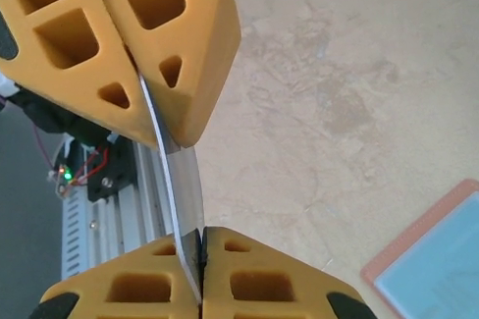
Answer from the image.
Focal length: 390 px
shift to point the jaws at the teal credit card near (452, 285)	Right: 157 millimetres and down: 135 millimetres.
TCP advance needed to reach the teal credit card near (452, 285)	99 millimetres.
